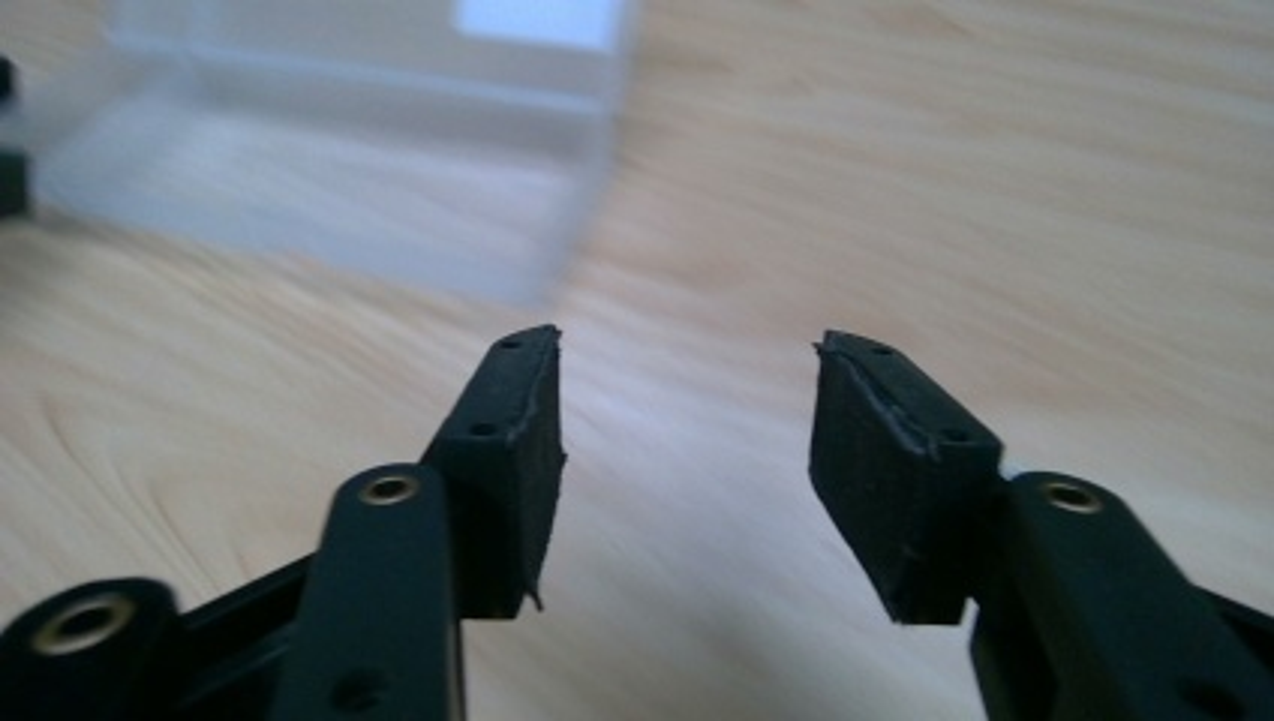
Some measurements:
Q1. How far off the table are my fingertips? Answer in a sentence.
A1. The drop is 5.0cm.

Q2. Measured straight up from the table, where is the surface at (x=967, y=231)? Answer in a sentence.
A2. It's 0.0cm up.

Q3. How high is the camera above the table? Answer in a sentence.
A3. The camera is at 14.6cm.

